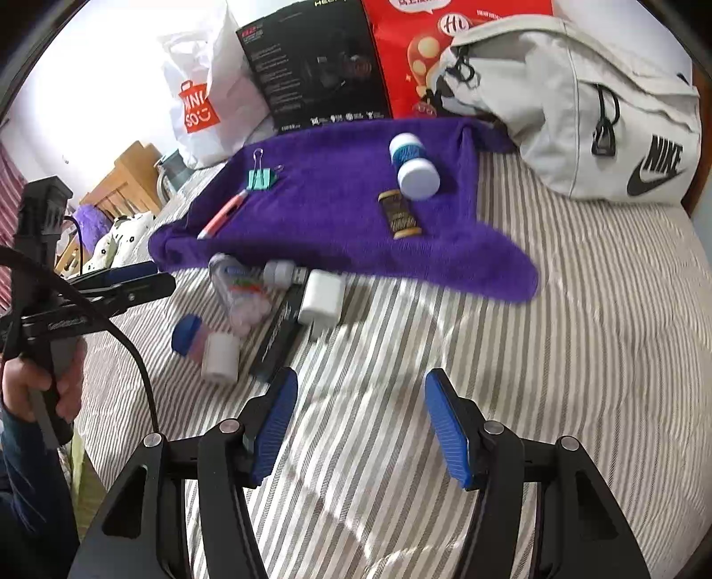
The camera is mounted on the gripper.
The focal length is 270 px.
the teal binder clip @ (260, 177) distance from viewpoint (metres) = 0.305
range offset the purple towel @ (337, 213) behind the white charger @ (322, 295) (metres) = 0.073
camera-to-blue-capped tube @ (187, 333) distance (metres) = 0.181
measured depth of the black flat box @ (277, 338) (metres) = 0.186
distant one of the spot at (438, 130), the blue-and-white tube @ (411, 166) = spot at (438, 130)
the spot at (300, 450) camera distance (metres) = 0.150
